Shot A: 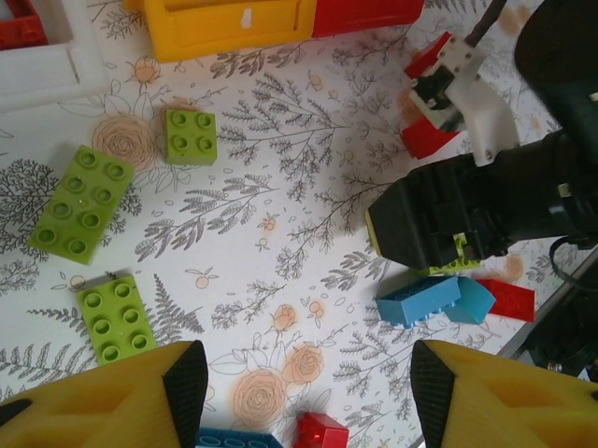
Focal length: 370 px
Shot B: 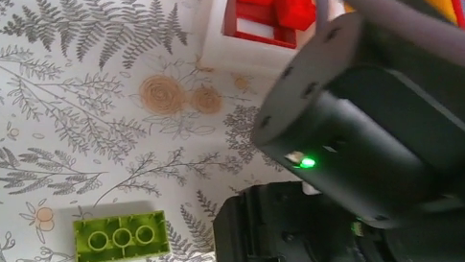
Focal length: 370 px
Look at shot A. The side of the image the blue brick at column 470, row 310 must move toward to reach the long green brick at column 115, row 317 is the left.
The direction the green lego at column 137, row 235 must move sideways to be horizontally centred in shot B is right.
